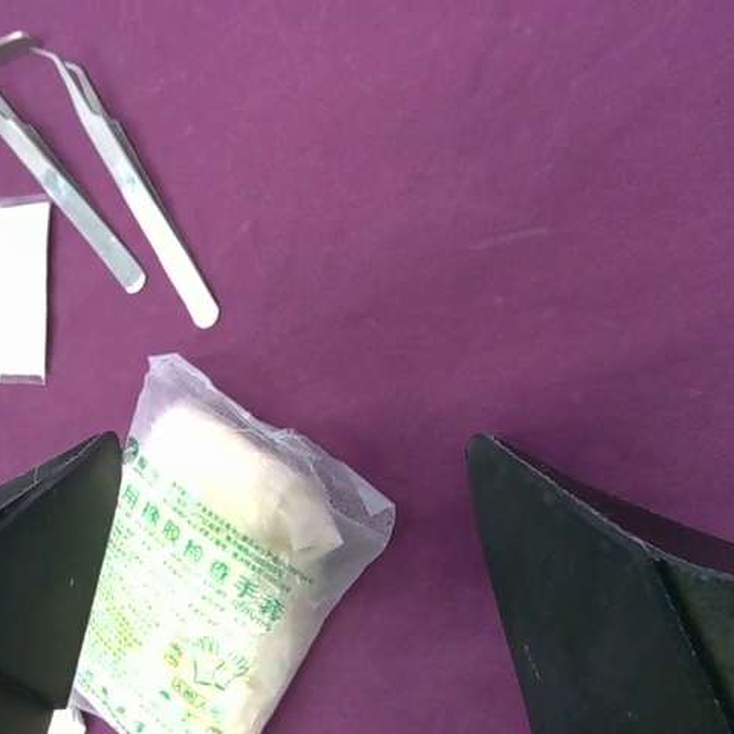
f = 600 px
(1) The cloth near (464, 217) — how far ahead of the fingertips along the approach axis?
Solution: about 0.057 m
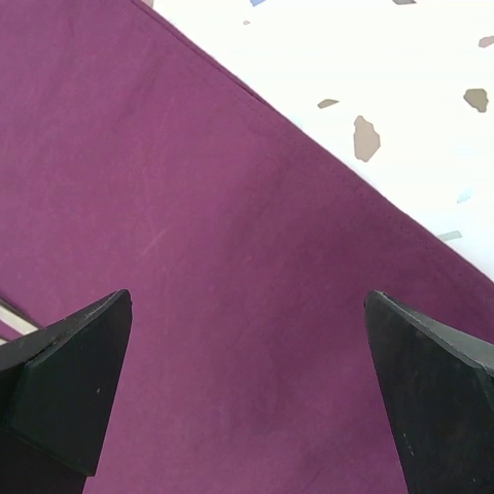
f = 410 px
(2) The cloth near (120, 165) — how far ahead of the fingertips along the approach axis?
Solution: about 0.112 m
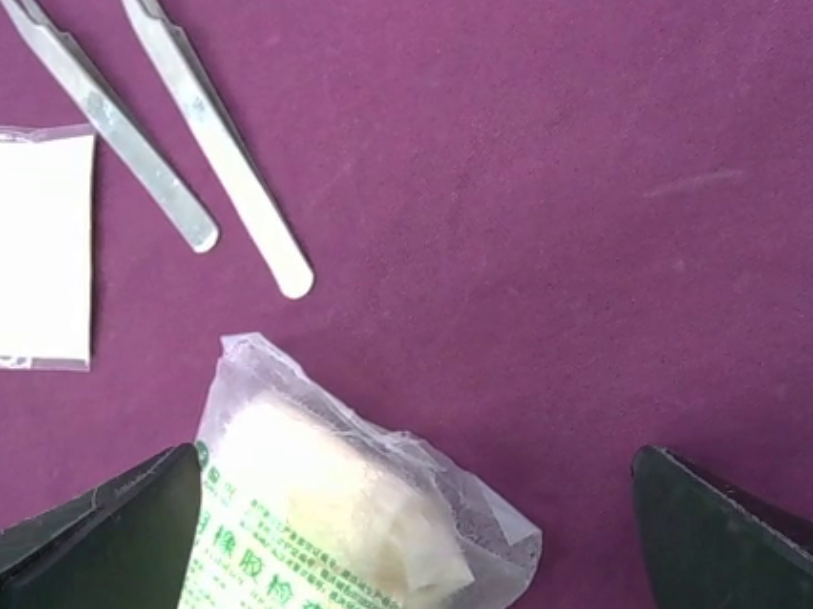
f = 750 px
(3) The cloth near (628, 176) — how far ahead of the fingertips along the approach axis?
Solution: about 0.050 m
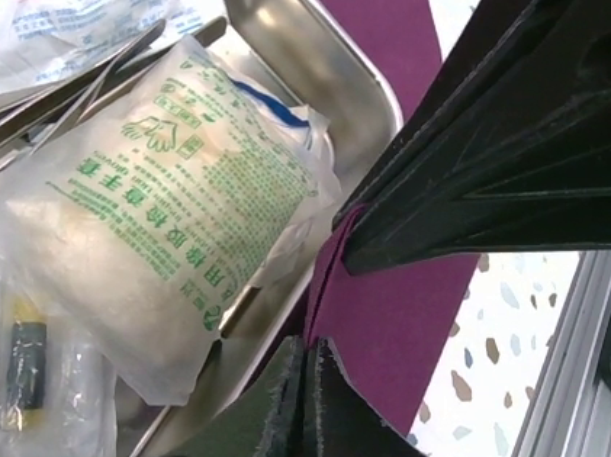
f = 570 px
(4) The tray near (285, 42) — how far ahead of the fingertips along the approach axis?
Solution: about 0.187 m
